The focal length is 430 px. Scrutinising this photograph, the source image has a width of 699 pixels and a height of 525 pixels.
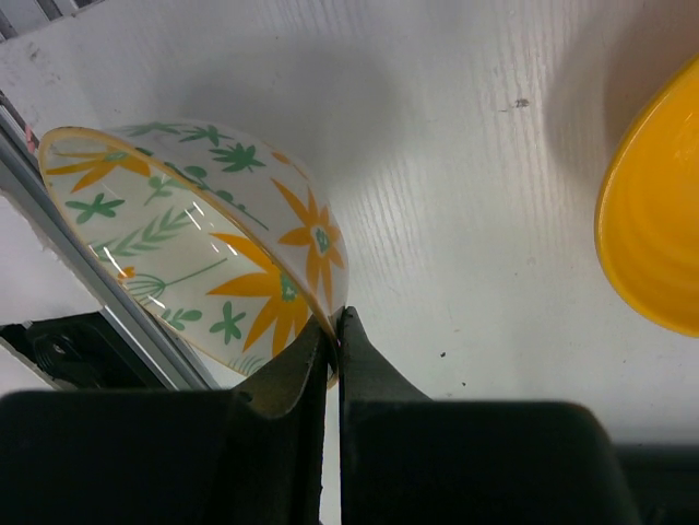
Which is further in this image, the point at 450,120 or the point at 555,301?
the point at 555,301

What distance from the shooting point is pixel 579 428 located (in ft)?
0.107

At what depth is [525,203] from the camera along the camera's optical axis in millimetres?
192

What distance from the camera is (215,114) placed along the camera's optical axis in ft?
0.632

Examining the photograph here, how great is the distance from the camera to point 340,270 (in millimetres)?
139

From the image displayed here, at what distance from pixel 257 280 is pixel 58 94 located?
0.133 meters

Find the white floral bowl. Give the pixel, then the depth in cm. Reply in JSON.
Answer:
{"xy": [218, 241], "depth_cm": 18.5}

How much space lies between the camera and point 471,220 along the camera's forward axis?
202mm

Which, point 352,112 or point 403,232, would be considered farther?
point 403,232

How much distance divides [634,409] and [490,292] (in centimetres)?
13.0

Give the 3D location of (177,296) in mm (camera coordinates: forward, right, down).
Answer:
(184, -78, 13)

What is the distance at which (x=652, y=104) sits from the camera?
0.395 ft

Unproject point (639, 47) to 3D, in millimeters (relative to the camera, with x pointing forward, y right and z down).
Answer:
(148, 100, -77)

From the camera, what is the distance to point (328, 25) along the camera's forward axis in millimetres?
162

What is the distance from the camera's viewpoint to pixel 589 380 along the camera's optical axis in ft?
0.827

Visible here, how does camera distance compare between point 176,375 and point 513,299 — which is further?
point 176,375

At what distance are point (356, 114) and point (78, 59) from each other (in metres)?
0.128

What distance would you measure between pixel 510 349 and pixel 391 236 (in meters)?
0.101
